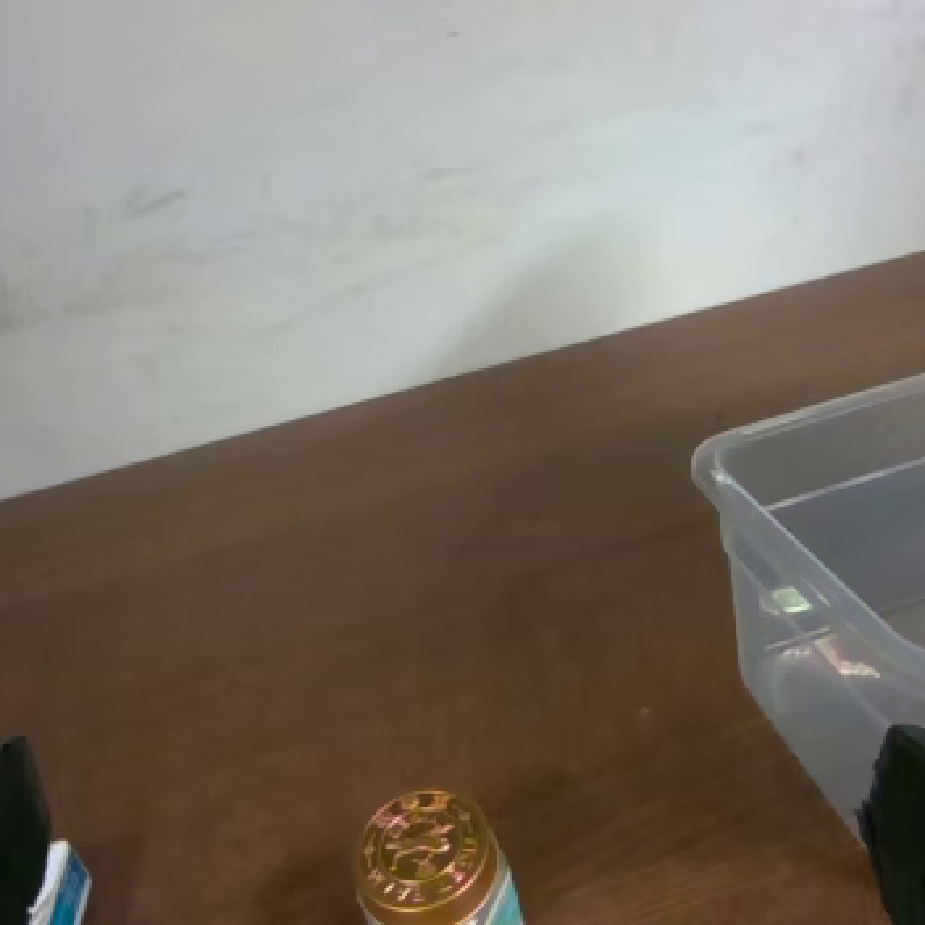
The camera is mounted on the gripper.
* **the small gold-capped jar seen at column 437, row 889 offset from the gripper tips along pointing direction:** 77 millimeters
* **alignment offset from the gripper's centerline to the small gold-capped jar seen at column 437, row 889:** left: 7 millimeters, down: 118 millimeters
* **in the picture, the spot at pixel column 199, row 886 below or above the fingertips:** below
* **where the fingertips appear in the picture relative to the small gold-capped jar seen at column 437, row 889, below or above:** above
